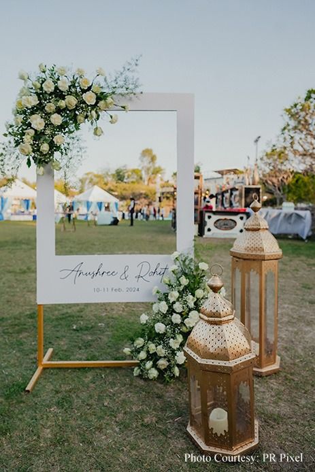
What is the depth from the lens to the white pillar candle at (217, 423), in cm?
189.2
